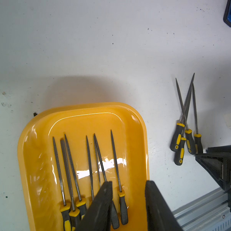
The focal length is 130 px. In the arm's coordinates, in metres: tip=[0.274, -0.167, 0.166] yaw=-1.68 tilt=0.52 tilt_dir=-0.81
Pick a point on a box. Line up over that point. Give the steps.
Box: pixel (27, 140)
Where the gripper would land: (100, 136)
Gap right in the image ≈ -0.093 m
Gap up in the image ≈ 0.017 m, after correcting for the viewing angle (in raw pixels, the point is below the landing spot)
Image right, in the arm's axes = (cos(yaw), sin(yaw)) = (cos(-1.68), sin(-1.68)) = (-0.109, -0.994)
Image up, in the arm's axes = (-sin(yaw), cos(yaw)) = (0.994, -0.109)
Move = gap right × image right + gap up × image up = -0.093 × (-0.109, -0.994) + 0.017 × (0.994, -0.109) = (0.027, 0.091) m
Target = tip + move = (0.274, -0.167) + (0.027, 0.091) = (0.301, -0.076) m
Length of the move = √(0.027² + 0.091²) = 0.095 m
Lined up to begin with (within 0.02 m)? 0.095 ≥ 0.02, so no
